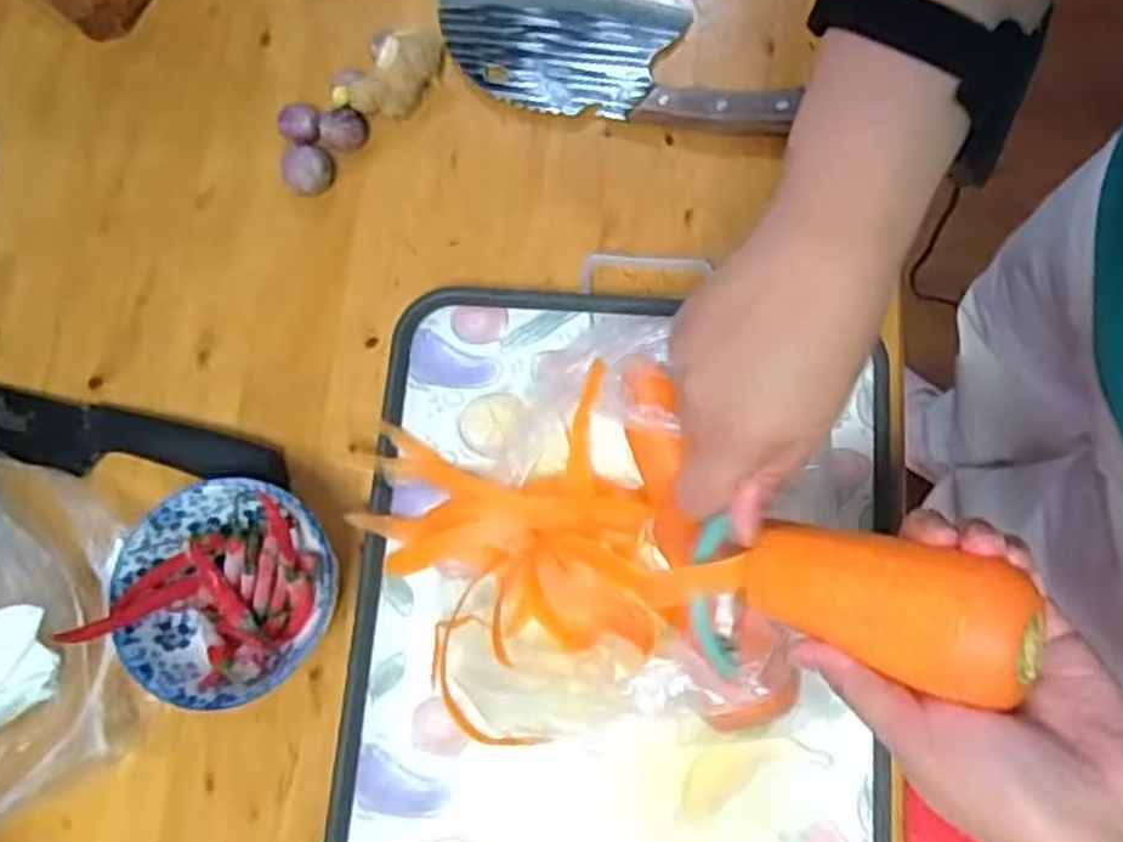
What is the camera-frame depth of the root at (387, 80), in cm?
56.3
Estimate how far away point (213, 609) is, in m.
0.452
